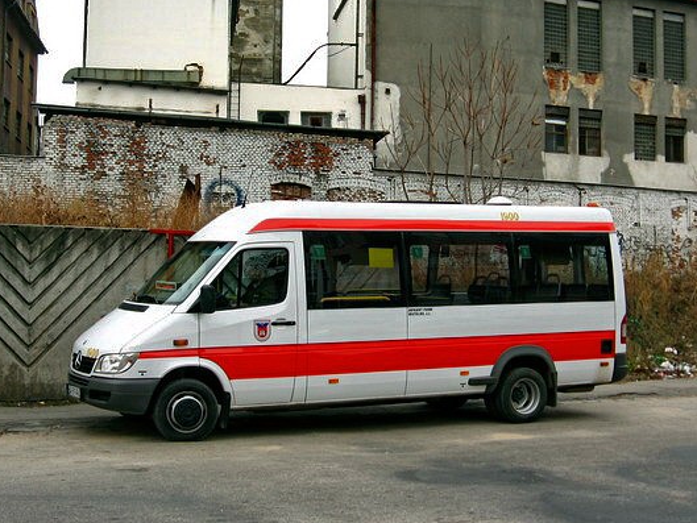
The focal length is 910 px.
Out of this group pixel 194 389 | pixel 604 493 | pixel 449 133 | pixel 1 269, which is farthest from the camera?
pixel 449 133

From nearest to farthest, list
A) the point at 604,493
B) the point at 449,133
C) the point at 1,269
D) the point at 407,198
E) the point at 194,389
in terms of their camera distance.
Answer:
the point at 604,493, the point at 194,389, the point at 1,269, the point at 407,198, the point at 449,133

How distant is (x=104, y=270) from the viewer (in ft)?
42.6

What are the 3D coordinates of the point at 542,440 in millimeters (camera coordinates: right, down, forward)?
(2132, 1972, 10050)

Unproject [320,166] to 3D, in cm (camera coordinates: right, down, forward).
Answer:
(-69, -237, 2264)

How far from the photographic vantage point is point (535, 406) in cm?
1135

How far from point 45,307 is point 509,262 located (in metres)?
6.40

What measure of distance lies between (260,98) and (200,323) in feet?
76.8

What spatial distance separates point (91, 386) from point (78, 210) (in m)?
8.37

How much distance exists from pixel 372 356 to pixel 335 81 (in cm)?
2723

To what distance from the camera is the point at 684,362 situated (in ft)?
57.4

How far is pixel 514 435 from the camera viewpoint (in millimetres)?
10432

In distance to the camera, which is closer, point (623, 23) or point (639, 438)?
point (639, 438)

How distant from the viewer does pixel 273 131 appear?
73.9 feet

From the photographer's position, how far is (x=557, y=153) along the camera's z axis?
33.0 meters

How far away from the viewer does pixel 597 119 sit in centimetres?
3396

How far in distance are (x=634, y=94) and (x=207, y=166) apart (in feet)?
62.8

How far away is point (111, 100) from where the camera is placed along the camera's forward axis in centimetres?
2927

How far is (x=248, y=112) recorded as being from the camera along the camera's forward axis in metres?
32.0

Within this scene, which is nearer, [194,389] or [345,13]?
[194,389]

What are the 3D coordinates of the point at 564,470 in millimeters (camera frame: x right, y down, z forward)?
(1965, 1905, 8306)

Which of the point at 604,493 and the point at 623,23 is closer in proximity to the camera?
the point at 604,493

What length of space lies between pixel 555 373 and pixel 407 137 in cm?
1961
